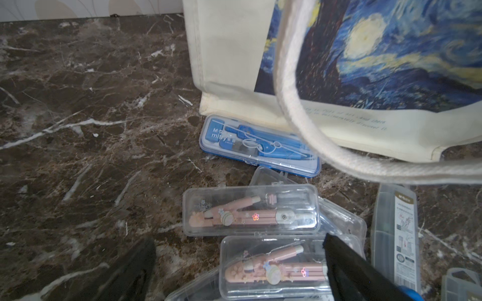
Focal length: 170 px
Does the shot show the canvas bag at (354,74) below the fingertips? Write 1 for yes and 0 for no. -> 0
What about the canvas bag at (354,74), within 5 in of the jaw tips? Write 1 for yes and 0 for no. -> 0
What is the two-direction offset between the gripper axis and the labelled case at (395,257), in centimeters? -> right: 16.6 cm; down: 8.8 cm
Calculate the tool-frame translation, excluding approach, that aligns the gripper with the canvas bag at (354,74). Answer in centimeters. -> right: 10.6 cm; up: 7.6 cm
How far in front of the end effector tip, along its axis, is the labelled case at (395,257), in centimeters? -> 4.9 cm
